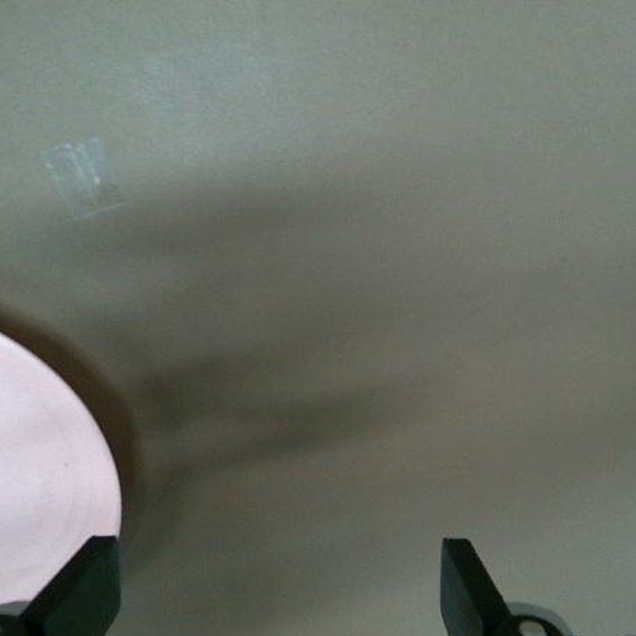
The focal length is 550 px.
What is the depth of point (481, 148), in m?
0.261
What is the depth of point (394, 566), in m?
0.333
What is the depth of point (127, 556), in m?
0.296
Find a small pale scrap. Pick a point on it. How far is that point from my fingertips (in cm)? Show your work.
Where the fingertips would meet: pixel (282, 550), depth ≈ 16.4 cm
Small pale scrap: pixel (79, 165), depth ≈ 23.2 cm
Forward = object depth − fingertip depth = 23.2 − 16.4 = 6.8 cm
Right of the fingertips ≈ -9.1 cm
Down from the fingertips ≈ -13.8 cm
Total distance = √(forward² + right² + down²) = √(6.8² + (-9.1)² + (-13.8)²) = 17.9 cm
